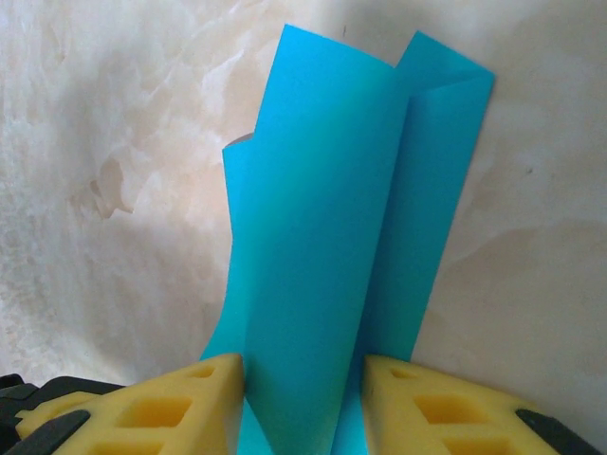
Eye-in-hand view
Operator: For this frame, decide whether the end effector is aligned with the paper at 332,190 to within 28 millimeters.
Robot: Nope
